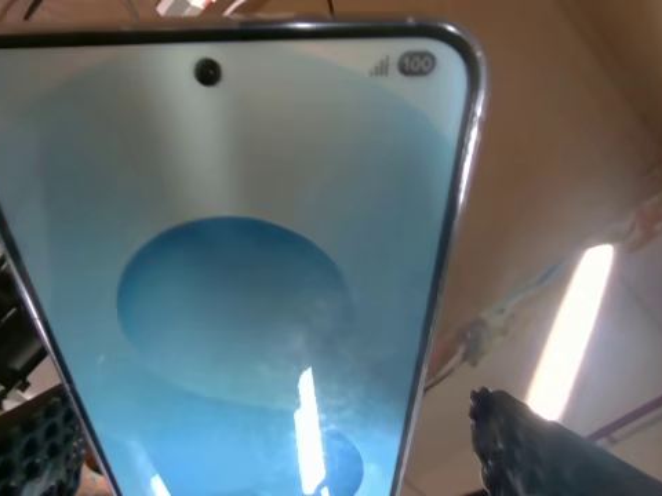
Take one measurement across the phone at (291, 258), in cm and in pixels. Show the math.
Real span ≈ 7.1 cm
Opposite edges: (11, 262), (445, 256)
Apparent span = √((445 − 11)² + (262 − 256)²) = 434 px
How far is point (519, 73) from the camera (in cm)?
79.8
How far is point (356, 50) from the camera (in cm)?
5.8
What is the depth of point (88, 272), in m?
0.074
